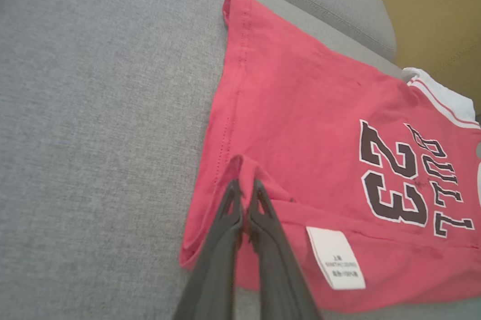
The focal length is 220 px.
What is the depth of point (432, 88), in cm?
29.6
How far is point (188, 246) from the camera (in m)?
0.113
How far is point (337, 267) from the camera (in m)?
0.106
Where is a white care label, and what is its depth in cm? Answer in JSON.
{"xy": [335, 259], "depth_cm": 11.0}
